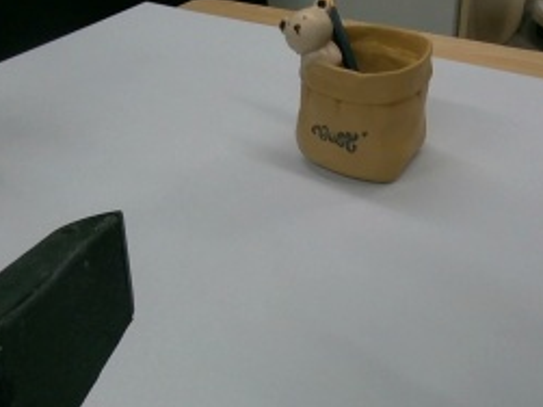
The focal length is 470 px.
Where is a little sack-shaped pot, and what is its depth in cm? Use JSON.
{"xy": [360, 128], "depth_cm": 27.4}
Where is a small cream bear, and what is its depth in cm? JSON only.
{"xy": [306, 29], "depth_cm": 25.7}
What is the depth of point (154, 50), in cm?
51.7
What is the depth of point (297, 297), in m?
0.24
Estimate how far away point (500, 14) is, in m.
1.67
